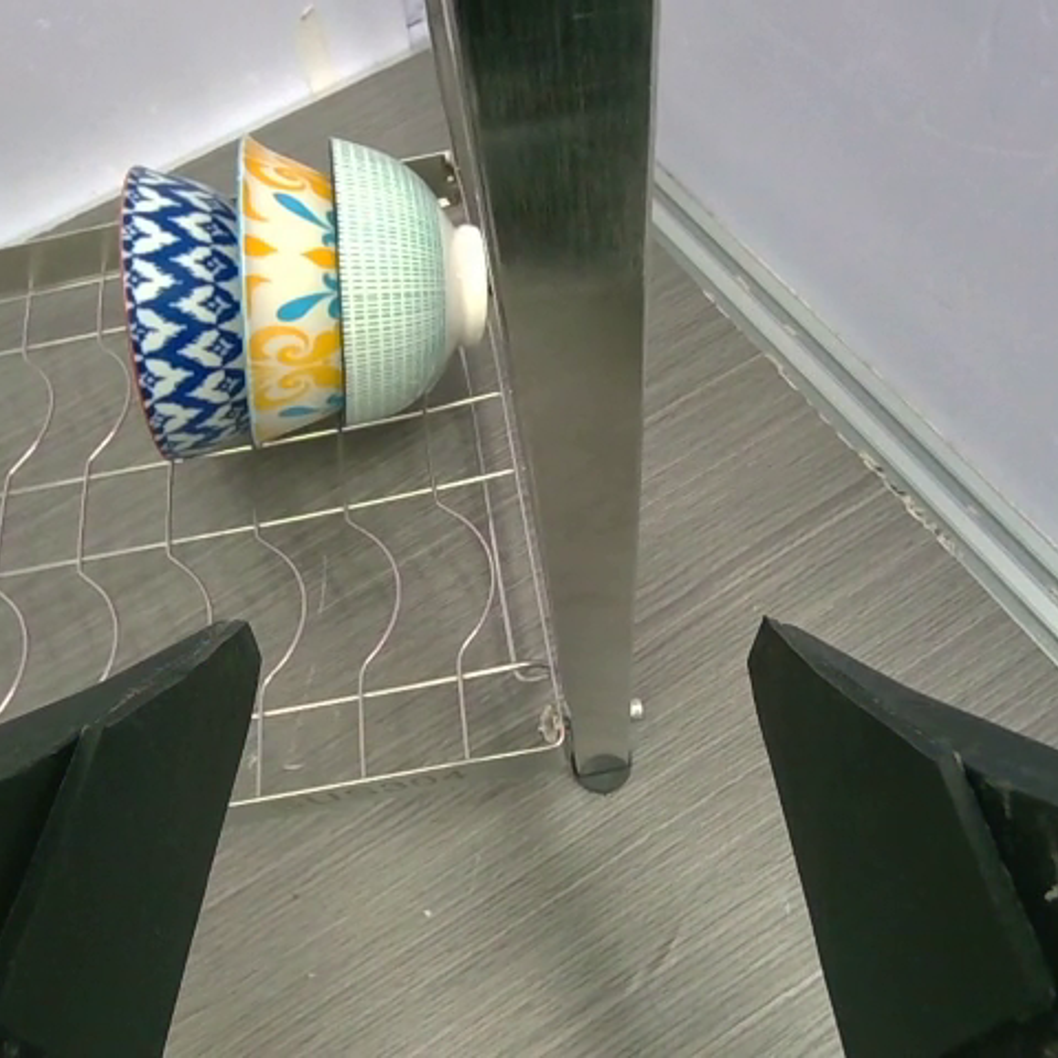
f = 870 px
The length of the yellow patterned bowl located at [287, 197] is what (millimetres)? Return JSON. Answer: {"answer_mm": 98}
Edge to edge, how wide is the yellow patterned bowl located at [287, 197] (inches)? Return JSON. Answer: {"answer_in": 1.3}
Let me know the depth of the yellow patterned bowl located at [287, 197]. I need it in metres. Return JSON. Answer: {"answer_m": 0.306}
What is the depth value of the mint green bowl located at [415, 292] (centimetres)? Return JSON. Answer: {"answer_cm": 31.4}
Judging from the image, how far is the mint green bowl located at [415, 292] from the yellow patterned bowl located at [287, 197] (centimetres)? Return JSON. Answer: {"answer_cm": 5.5}
